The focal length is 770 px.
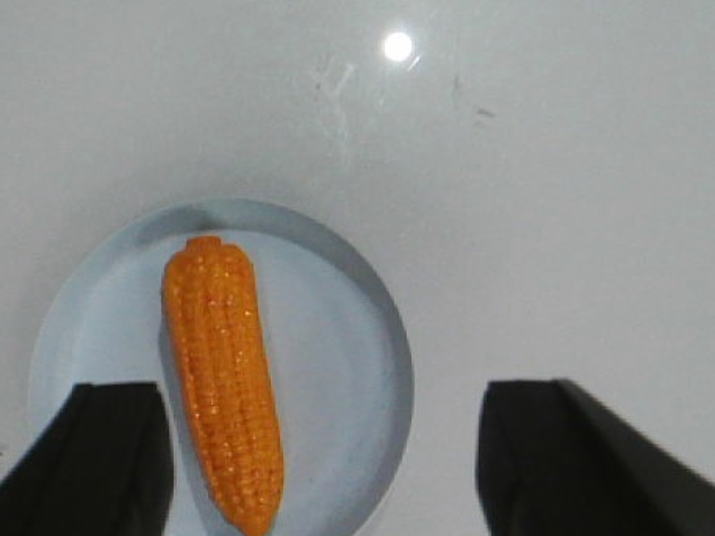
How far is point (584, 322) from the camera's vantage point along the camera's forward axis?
0.40 m

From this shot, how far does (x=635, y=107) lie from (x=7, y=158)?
0.34 meters

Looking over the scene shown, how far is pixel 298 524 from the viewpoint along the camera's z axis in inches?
14.56

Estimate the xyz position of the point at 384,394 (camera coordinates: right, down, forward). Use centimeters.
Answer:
(1.3, 6.2, 38.3)

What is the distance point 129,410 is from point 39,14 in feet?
1.22

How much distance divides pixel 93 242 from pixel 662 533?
35.3cm

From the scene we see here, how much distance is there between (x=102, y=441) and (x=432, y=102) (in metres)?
0.35

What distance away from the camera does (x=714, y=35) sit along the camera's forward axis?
1.434 feet

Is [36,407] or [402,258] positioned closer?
[36,407]

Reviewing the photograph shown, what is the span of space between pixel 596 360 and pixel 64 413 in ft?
1.10

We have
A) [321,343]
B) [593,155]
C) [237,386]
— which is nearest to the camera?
[237,386]

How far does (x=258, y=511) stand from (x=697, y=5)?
0.36m

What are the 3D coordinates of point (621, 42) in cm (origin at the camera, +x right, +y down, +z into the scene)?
(14.5, -12.4, 43.2)

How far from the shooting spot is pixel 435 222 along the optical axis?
404 mm

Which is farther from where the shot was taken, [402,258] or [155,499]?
[402,258]

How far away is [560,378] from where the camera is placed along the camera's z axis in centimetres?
38.4

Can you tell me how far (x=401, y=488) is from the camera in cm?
37.8

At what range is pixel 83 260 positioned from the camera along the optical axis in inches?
15.07

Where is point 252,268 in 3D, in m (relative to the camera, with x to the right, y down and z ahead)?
(-0.049, 0.000, 0.361)

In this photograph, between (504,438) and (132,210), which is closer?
(504,438)

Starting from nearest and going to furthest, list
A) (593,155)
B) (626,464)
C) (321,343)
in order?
(626,464) → (321,343) → (593,155)

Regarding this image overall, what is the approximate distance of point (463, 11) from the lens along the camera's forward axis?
1.406 feet

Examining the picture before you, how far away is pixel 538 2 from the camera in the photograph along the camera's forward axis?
17.04 inches
